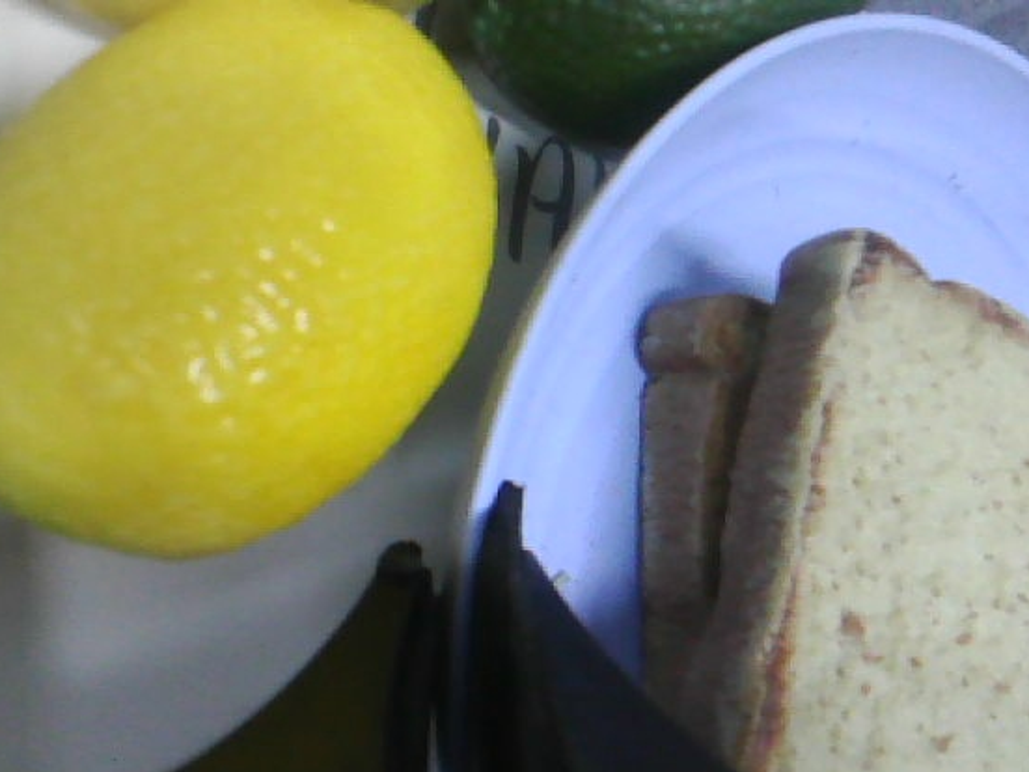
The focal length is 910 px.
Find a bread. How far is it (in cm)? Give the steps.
Location: (698, 344)
Edges: (643, 653), (708, 297)
Size in the image = sqrt((708 - 643)**2 + (653 - 297)**2) = 362 px
Actual size ~ 6.9 cm
Distance = focal length * actual size / size in the image = 910 * 6.9 / 362 = 17.3 cm
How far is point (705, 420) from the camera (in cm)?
16.6
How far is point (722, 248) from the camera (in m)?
0.192
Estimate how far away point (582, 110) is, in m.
0.177
